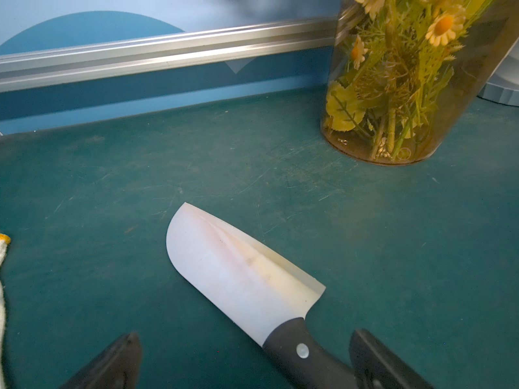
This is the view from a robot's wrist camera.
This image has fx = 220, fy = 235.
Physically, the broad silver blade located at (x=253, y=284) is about 12.8 cm in length.
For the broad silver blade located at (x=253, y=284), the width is 5.6 cm.
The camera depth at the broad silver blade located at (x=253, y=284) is 15.7 cm.
